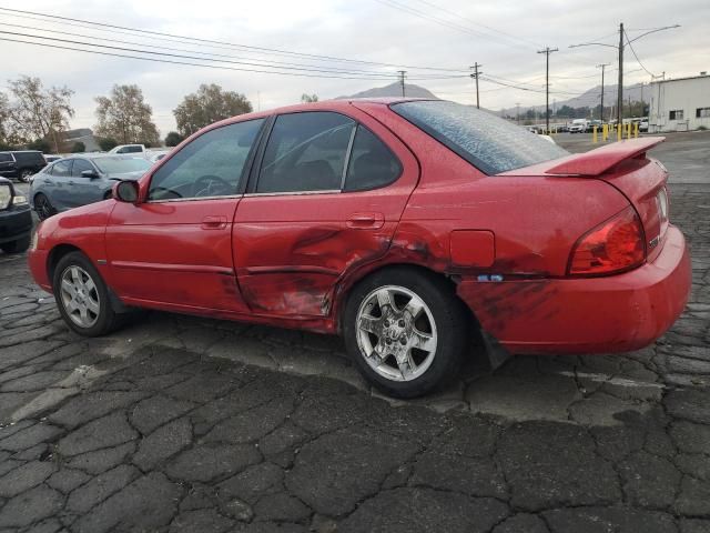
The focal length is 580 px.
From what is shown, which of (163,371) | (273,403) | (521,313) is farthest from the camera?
(163,371)

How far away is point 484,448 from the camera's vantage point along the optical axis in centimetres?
249

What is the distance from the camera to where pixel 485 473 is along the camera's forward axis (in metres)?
2.31

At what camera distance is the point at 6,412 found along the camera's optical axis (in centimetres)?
323

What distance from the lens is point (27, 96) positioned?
6353 centimetres

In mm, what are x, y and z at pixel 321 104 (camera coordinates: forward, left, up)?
(3324, 194, 925)

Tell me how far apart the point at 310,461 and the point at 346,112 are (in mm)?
1799

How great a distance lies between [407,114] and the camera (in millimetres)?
3027

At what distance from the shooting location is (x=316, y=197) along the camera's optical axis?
3055mm

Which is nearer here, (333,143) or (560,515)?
(560,515)

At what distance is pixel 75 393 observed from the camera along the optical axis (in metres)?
3.39

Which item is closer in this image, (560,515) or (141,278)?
(560,515)

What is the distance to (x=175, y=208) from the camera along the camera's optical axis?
3.66 metres

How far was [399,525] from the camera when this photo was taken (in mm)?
2043

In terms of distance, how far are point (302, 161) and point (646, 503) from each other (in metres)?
2.27

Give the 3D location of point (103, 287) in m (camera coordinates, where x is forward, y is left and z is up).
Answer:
(4.21, 1.83, -0.15)

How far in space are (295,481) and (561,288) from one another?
135 cm

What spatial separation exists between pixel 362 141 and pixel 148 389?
1.87 metres

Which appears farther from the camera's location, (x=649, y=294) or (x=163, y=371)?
(x=163, y=371)

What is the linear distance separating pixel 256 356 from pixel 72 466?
1.34 meters

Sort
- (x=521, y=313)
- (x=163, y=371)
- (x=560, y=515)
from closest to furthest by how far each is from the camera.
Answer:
(x=560, y=515) → (x=521, y=313) → (x=163, y=371)

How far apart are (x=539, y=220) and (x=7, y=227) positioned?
808 cm

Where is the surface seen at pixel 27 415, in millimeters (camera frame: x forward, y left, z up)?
(3166, 1790, -815)
